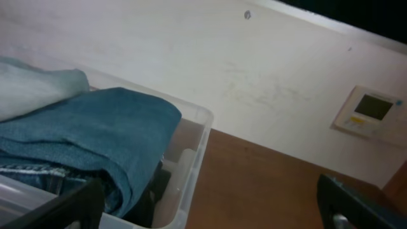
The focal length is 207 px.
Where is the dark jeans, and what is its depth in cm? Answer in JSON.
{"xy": [109, 140], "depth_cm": 20.2}
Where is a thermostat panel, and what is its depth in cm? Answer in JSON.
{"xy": [370, 110], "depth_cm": 57.2}
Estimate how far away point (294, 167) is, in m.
0.589
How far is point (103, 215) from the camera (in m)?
0.088
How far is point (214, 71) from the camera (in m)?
0.593
